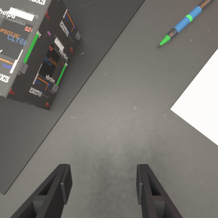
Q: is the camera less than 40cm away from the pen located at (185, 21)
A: yes
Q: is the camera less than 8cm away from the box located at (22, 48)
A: no
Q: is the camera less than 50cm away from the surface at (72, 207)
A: yes
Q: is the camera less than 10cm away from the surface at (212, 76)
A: no
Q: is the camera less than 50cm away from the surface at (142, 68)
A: yes
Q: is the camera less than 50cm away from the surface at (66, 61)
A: yes
